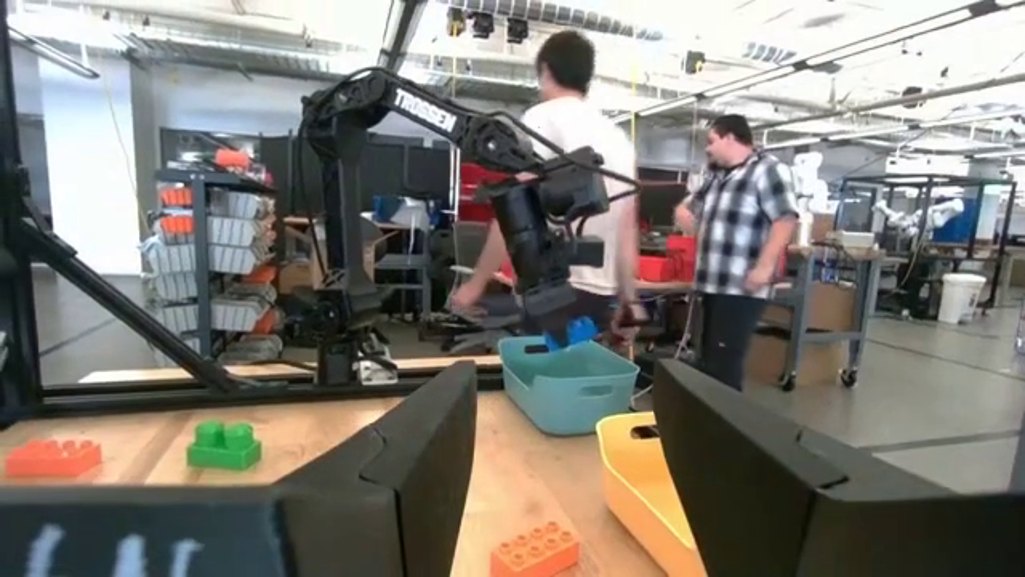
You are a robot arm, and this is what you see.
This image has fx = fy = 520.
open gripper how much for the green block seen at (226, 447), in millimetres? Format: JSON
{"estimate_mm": 40}
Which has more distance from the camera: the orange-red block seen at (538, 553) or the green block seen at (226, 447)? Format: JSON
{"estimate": "green block"}
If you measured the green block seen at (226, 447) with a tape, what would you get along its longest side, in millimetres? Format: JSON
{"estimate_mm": 66}
